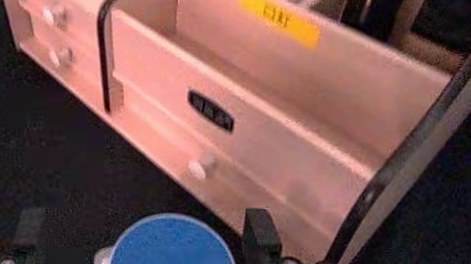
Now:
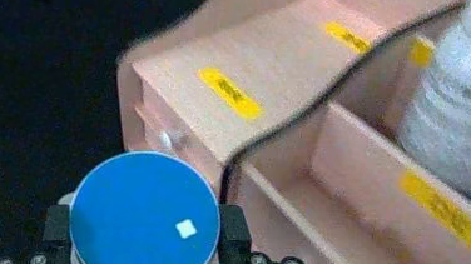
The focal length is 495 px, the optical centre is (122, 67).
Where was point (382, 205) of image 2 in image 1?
[232, 31]
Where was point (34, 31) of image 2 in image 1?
out of view
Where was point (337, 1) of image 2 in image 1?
out of view
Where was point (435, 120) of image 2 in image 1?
out of view
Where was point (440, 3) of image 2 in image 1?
out of view
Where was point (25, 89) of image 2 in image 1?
out of view
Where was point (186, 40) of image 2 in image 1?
out of view
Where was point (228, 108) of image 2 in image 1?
out of view
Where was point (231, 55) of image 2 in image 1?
out of view
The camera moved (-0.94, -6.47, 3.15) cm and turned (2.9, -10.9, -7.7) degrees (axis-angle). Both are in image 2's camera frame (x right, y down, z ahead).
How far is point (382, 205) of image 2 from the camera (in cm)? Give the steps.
Same point in image 1: (232, 31)
Lens distortion: small
Corrected for the turn = (232, 31) rotated by (-2.9, 10.9, 7.7) degrees = (338, 77)
Parallax in y = 77 - 205 = -128 px
Pixels from centre = 77 - 67 = 10 px
Depth = (focal length × move down - pixels from centre × move ahead) / parallax = (495 × (-6.47) - 10 × 3.15) / (-128) = (-3202.65 - 31.5) / (-128) = -3234.15 / (-128) = 25.3 cm
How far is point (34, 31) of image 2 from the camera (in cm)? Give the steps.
Same point in image 1: out of view, so can't triangulate
Depth ≈ 51.4 cm
